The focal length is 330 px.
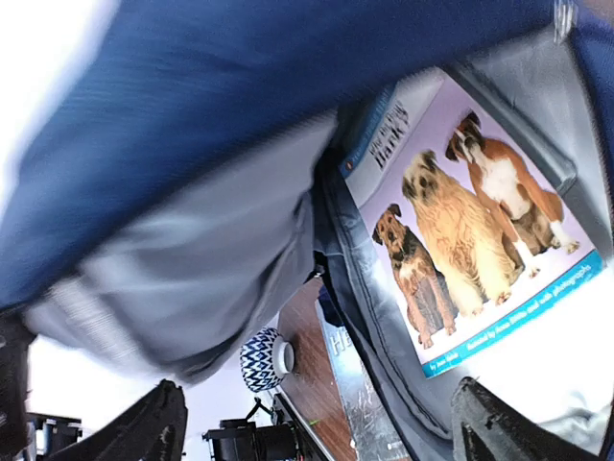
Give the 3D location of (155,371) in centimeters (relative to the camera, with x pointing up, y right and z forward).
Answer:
(-6.0, -6.6, 11.8)

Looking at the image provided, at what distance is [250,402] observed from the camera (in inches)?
24.96

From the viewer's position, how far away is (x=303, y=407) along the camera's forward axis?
460 mm

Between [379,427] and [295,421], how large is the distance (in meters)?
0.24

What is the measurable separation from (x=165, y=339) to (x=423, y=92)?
0.22 m

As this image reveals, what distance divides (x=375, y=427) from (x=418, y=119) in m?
0.29

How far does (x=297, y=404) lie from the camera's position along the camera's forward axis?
479 millimetres

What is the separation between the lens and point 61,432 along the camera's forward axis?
297mm

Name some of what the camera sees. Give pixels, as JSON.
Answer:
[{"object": "dog book", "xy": [479, 221]}]

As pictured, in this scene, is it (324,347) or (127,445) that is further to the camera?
(324,347)

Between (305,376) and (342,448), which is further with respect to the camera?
(305,376)

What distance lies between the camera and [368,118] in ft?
0.85

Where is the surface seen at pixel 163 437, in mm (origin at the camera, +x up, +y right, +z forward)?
(-65, -46, 79)

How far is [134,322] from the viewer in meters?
0.10

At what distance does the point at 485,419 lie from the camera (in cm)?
7.0

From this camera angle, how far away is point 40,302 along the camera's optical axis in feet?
0.25

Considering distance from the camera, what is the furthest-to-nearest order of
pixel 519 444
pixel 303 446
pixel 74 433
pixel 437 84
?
pixel 303 446 → pixel 74 433 → pixel 437 84 → pixel 519 444

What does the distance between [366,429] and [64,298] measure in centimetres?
31.5
